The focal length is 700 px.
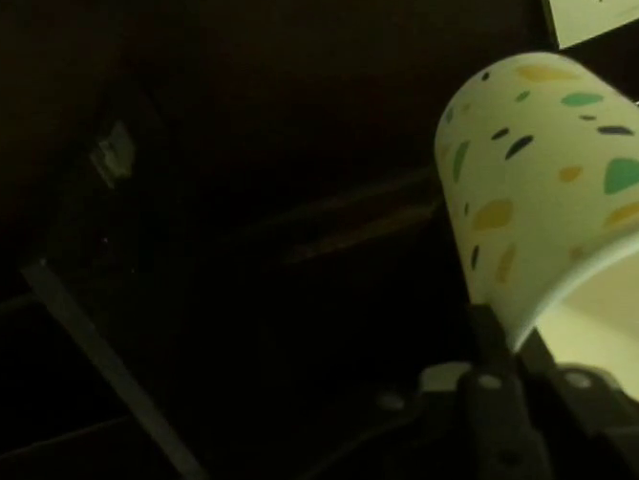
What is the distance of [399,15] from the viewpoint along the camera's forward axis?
0.43m

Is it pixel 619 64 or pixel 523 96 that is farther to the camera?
pixel 619 64

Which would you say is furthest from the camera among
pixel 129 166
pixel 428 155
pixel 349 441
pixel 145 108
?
pixel 428 155

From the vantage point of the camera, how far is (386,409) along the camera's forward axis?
4.63 inches

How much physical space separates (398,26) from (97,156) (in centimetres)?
20.9

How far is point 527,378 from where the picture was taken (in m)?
0.13

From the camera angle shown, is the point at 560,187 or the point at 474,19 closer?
the point at 560,187

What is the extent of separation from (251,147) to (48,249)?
241mm

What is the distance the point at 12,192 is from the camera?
470mm

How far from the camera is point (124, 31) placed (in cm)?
42.4

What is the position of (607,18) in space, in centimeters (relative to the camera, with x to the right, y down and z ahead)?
(17.5, -13.4, 42.0)

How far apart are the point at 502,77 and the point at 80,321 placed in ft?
0.53

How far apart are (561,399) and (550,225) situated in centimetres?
4.7

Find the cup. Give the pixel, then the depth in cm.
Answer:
[568,141], 16.9 cm

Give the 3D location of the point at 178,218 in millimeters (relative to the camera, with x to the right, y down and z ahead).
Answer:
(-80, -12, 411)

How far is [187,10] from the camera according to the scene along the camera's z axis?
0.42 metres

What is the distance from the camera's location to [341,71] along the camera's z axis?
44.6 centimetres

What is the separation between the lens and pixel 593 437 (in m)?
0.10
